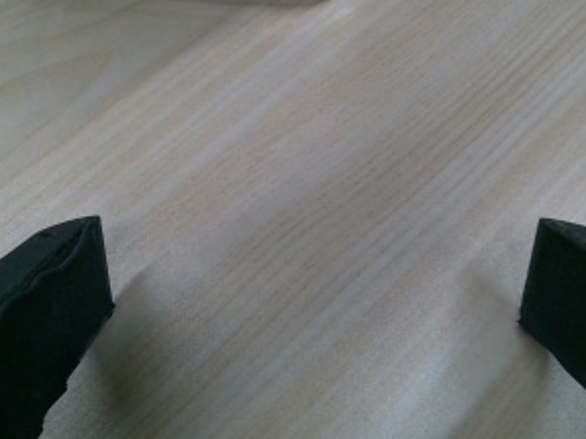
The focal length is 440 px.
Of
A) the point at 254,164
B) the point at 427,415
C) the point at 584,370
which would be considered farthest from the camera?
the point at 254,164

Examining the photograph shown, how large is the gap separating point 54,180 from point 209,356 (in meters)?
0.062

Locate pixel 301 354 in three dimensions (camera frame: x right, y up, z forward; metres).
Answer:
(0.002, -0.029, 0.097)

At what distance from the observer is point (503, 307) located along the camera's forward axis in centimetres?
10.3

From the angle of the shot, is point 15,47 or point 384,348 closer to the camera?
point 384,348

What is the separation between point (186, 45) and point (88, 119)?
3.7cm

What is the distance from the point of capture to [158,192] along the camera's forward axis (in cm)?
11.2

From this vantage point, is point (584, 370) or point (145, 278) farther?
point (145, 278)

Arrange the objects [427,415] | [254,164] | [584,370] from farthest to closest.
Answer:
[254,164], [427,415], [584,370]

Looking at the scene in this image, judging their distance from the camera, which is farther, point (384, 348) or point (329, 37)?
point (329, 37)

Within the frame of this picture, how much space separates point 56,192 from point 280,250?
0.196ft

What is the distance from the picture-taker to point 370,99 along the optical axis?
4.99 inches

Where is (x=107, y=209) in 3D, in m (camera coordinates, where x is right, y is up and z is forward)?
(-0.047, 0.003, 0.110)

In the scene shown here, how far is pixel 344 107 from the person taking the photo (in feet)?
0.411

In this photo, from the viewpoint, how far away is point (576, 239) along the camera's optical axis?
7.3 centimetres

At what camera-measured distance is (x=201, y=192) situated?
4.43 inches

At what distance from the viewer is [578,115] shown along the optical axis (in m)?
0.127

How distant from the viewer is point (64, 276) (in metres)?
0.072

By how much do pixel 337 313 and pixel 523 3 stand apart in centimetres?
12.1

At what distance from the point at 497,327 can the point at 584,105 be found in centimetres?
7.3

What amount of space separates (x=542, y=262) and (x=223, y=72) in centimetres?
9.6

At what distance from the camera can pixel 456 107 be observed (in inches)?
4.98

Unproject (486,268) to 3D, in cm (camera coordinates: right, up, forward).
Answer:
(4.6, -1.2, 10.7)
